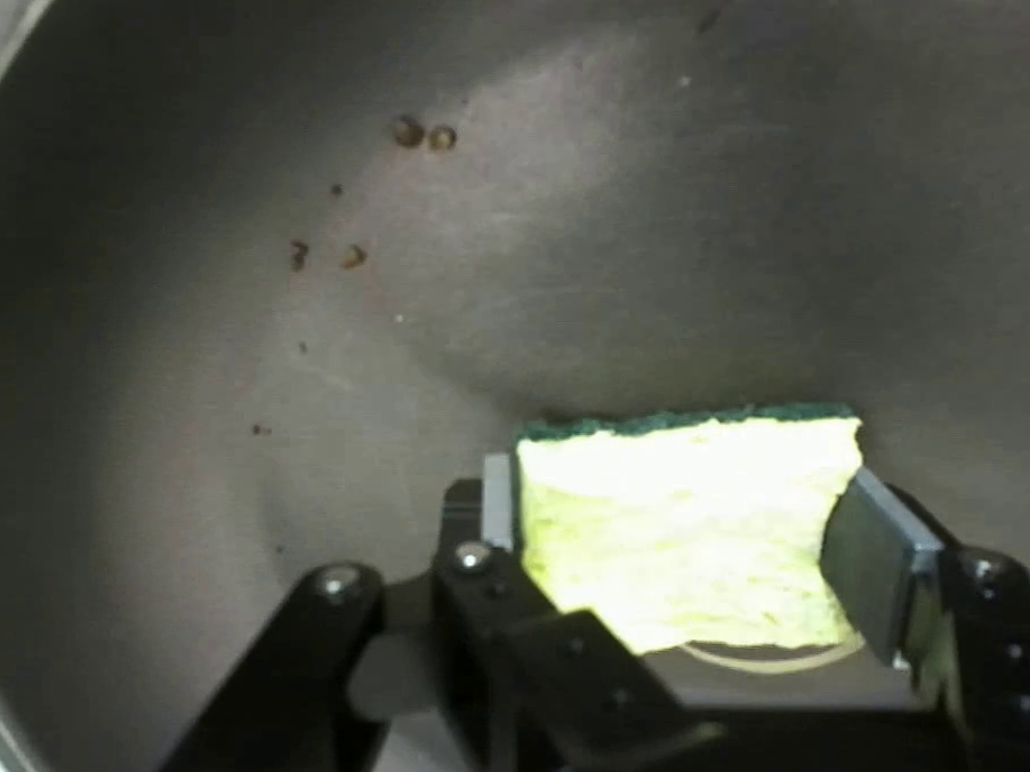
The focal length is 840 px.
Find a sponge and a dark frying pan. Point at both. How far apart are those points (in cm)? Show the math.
Sponge: pixel (692, 515), depth ≈ 15.6 cm
Dark frying pan: pixel (121, 343), depth ≈ 16.2 cm
Difference across the image ≈ 11.4 cm
Depth difference = 16.2 - 15.6 = 0.6 cm
Total distance = √(difference across the image² + depth difference²) = √(11.4² + 0.6²) = 11.4 cm
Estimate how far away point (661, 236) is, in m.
0.152
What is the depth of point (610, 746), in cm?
8.2
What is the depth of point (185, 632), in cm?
19.7
